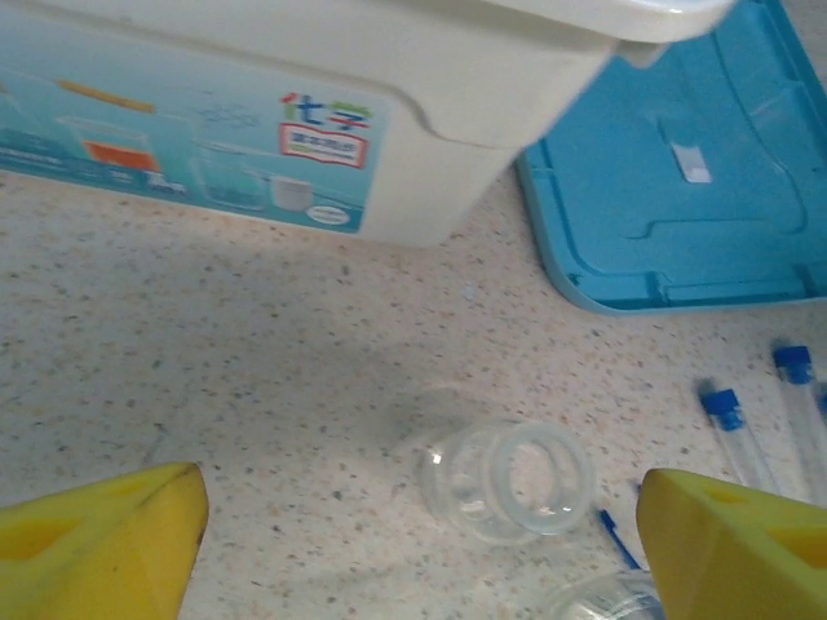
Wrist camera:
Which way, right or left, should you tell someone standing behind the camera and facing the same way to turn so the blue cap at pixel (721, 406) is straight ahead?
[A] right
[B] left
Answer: A
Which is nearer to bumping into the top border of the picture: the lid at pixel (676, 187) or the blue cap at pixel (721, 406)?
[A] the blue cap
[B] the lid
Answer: B
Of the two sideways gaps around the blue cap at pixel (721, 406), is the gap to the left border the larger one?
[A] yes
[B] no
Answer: A
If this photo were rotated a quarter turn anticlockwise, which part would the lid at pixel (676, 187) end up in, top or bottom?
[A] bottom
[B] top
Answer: B
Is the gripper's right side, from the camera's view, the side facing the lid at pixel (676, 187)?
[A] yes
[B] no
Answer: A
